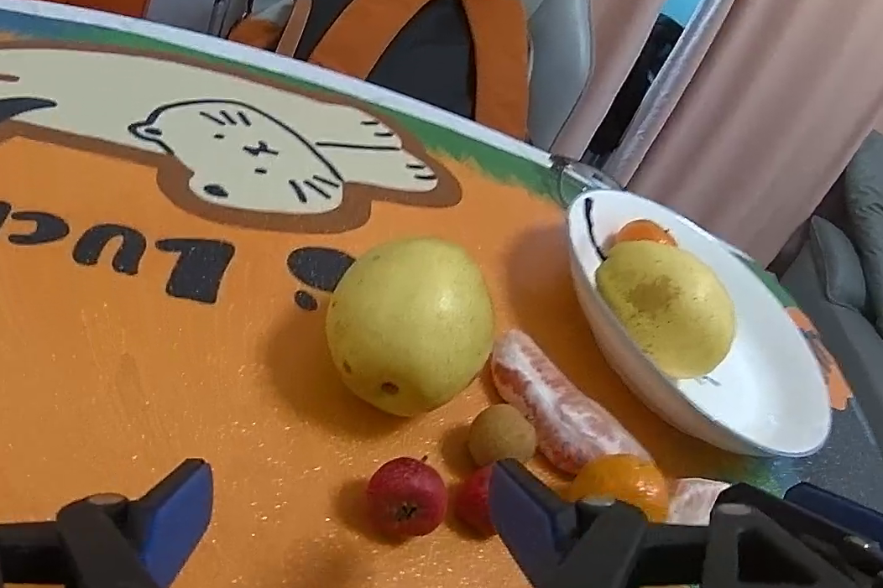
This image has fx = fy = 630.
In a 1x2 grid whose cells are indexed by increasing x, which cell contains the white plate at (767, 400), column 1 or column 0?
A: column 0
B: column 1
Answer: B: column 1
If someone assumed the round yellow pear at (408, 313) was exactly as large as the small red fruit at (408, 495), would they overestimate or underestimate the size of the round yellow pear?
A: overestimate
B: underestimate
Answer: B: underestimate
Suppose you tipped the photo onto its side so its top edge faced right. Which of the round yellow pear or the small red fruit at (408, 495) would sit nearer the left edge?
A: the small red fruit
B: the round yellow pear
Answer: A: the small red fruit
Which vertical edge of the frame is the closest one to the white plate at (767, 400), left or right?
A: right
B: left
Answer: A: right
